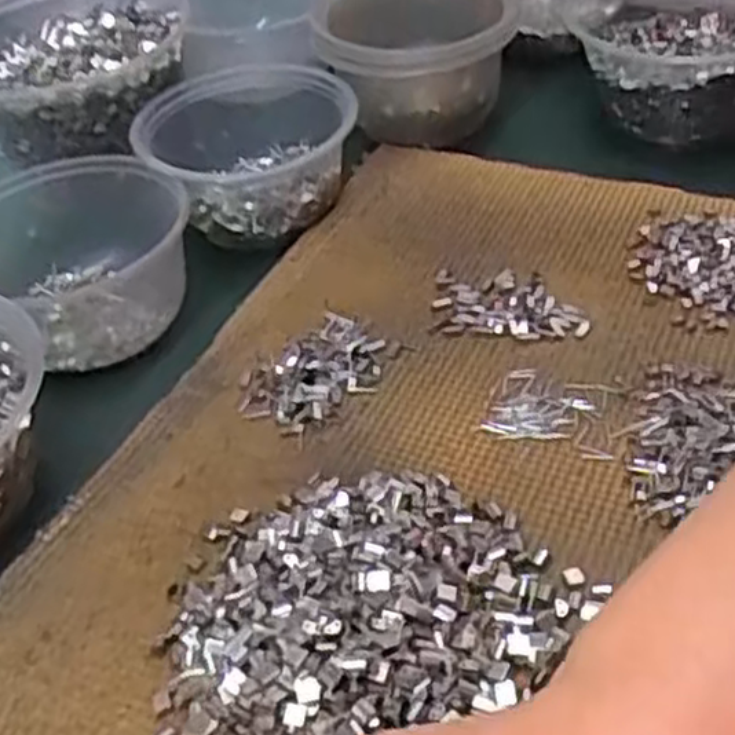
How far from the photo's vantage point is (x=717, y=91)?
0.507 m

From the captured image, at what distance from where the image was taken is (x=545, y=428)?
1.281ft

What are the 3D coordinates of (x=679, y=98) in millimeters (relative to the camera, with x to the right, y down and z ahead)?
(163, -141, 512)

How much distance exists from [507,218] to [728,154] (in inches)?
5.58

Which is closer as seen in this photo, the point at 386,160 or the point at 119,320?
the point at 119,320

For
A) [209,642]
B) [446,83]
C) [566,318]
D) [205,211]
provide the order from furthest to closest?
[446,83] > [205,211] > [566,318] > [209,642]

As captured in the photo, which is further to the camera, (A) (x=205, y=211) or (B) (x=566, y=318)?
(A) (x=205, y=211)

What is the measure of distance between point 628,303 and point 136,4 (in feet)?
1.136

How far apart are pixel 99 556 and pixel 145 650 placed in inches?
1.97

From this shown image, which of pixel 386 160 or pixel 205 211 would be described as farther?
pixel 386 160

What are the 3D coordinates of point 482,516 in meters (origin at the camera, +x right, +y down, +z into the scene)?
(0.042, 0.054, 0.361)

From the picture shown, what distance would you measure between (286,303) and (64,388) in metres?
0.109

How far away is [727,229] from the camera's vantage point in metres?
0.458

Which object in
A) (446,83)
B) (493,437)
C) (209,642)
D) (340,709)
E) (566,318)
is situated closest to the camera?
(340,709)

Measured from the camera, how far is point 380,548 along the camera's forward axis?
0.337 meters

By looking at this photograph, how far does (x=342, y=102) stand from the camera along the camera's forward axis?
52.0 cm

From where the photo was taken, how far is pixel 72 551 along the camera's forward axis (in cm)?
37.8

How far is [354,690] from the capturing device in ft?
0.992

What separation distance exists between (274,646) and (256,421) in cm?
12.0

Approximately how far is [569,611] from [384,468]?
0.096 meters

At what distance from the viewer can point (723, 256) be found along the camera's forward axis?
1.461 feet

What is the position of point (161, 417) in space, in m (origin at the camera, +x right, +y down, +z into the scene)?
(-0.086, 0.021, 0.423)

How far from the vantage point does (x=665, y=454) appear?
36.3 centimetres
